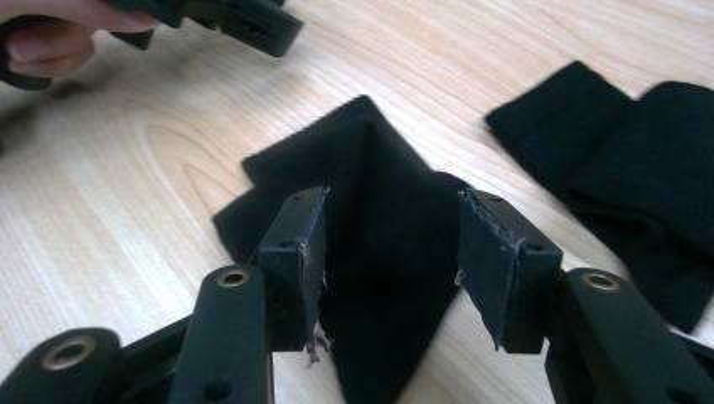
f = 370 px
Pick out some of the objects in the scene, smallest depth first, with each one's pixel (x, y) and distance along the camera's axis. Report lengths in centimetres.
1. black cloth: [639, 175], 13.7 cm
2. black cloth: [391, 221], 16.1 cm

